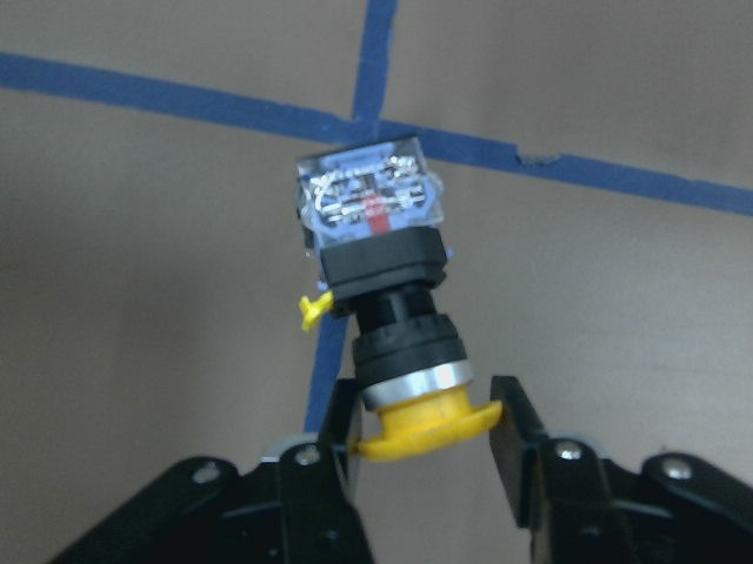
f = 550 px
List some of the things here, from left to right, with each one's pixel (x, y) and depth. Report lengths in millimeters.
- blue tape: [17, 72]; 159 mm
- blue tape: [332, 333]; 195 mm
- blue tape: [371, 84]; 177 mm

